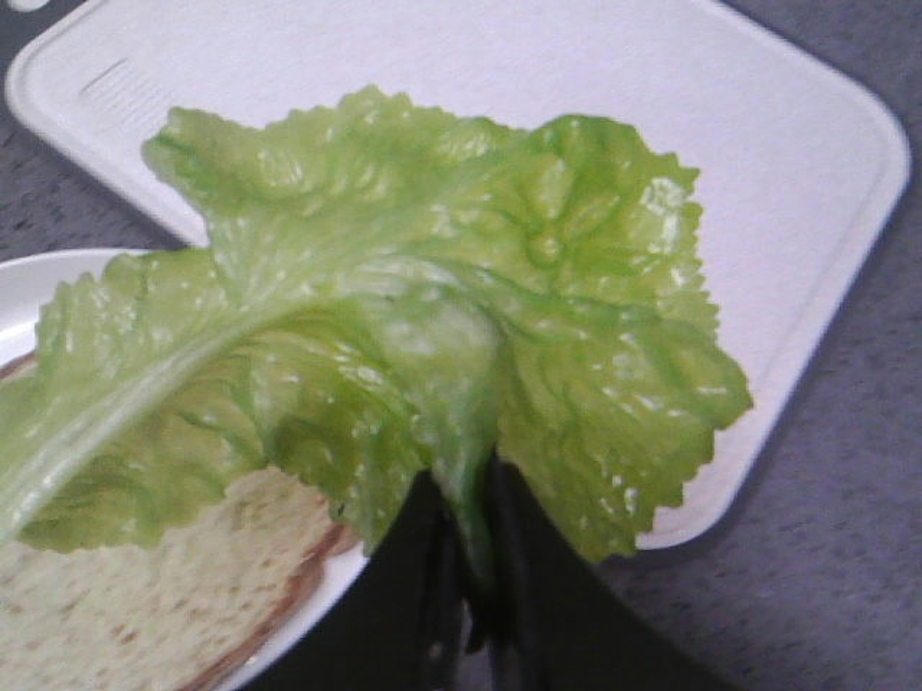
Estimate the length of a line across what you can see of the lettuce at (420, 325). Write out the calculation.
Physical span: about 12.2 cm
Edges: (43, 313), (715, 335)
Span in pixels = sqrt((715 - 43)^2 + (335 - 313)^2) = 672 px
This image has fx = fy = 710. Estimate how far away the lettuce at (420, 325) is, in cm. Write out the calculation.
Depth = focal length * physical span / span in pixels = 710 * 12.2 / 672 = 12.9 cm
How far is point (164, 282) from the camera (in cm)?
12.8
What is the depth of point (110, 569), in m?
0.189
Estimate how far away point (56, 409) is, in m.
0.118
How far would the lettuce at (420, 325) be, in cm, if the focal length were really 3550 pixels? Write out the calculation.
Depth = focal length * physical span / span in pixels = 3550 * 12.2 / 672 = 64.4 cm
